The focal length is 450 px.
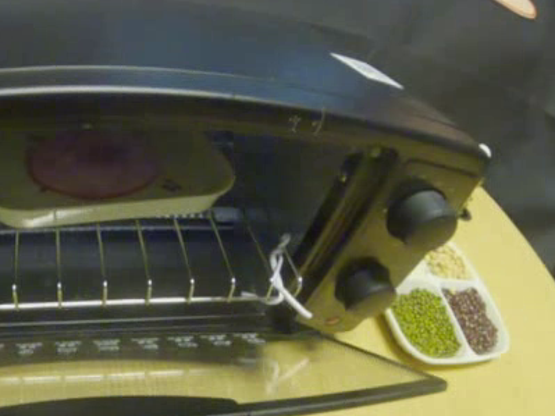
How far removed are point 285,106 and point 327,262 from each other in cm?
11.8

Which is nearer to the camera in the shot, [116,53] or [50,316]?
[116,53]

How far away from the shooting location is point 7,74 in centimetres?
14.1

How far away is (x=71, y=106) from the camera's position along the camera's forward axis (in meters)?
0.143

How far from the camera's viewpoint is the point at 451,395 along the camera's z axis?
0.339m

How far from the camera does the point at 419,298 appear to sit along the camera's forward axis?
15.90 inches

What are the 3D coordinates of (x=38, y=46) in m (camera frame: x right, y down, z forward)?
(-0.096, -0.091, 0.174)

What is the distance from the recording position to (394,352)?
35.4cm

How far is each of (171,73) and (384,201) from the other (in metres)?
0.125

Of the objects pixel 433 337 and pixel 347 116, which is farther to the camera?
pixel 433 337

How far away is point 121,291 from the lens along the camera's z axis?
0.276 m

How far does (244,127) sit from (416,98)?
141 millimetres

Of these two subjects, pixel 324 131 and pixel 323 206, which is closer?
pixel 324 131

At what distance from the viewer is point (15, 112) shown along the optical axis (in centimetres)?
13.5

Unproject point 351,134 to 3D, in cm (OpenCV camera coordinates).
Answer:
(3.5, -3.8, 19.6)

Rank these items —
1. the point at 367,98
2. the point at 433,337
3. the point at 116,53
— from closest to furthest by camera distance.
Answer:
the point at 116,53
the point at 367,98
the point at 433,337

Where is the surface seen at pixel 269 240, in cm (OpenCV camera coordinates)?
(-0.6, 2.4, 29.5)

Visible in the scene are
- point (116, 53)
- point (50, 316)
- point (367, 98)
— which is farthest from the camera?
point (50, 316)

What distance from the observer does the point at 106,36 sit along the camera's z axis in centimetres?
20.3

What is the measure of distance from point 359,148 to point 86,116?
12.2cm

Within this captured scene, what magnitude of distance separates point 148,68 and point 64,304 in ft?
0.602

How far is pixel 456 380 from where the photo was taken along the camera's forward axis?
0.355 m
